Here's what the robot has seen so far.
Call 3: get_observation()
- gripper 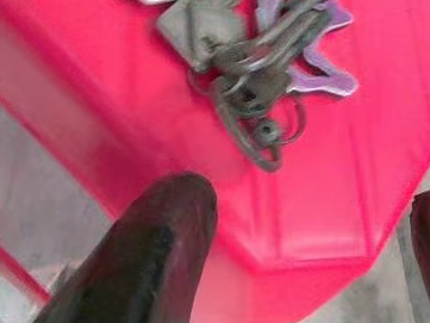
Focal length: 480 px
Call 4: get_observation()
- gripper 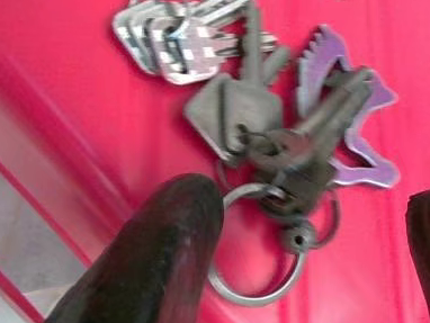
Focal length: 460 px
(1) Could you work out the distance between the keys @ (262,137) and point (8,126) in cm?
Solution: 6.7cm
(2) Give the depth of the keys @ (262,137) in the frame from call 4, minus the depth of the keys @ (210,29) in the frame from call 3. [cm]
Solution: -2.4cm
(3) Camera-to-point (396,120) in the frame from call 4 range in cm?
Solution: 17.4cm
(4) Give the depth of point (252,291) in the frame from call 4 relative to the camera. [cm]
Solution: 12.6cm
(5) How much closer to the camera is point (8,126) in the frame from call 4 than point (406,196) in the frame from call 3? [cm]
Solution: 6.9cm
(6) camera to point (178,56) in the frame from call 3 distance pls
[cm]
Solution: 16.1cm
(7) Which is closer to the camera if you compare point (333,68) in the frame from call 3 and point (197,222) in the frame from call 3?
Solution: point (197,222) in the frame from call 3
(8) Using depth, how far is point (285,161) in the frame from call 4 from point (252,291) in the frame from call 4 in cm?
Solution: 3.8cm
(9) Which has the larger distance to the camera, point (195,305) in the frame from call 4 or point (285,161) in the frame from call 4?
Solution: point (285,161) in the frame from call 4
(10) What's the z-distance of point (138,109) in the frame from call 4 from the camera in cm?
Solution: 12.6cm
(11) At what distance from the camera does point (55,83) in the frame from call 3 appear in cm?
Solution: 15.7cm
